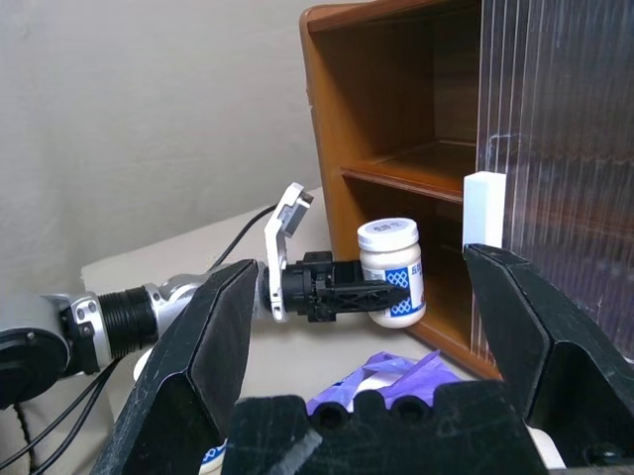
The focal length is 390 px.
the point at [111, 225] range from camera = 796 mm
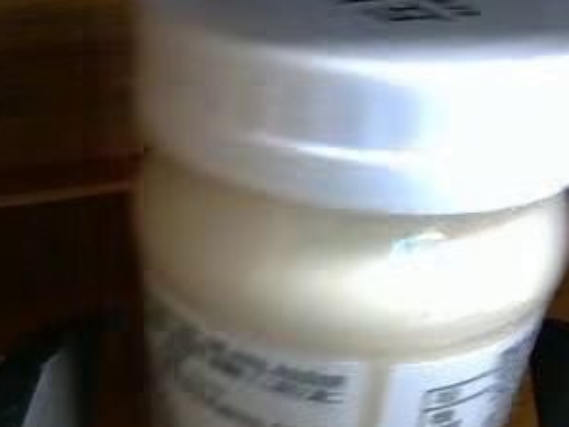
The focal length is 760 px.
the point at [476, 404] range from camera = 91 mm
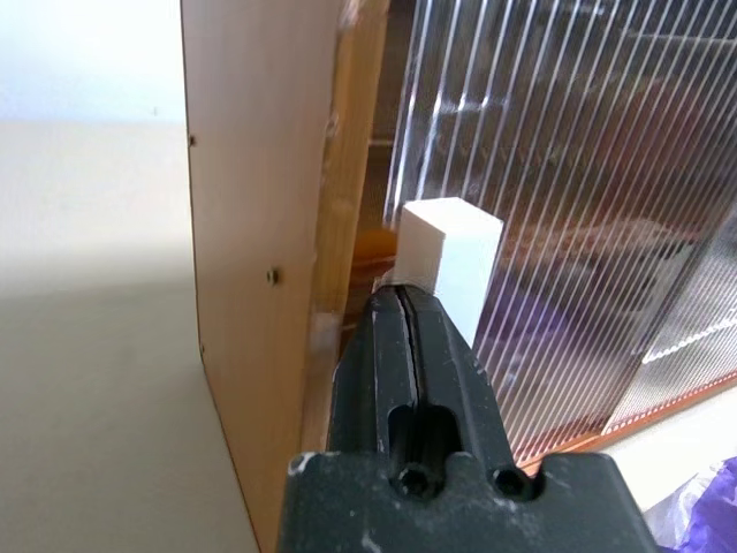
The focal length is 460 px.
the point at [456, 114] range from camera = 107 mm
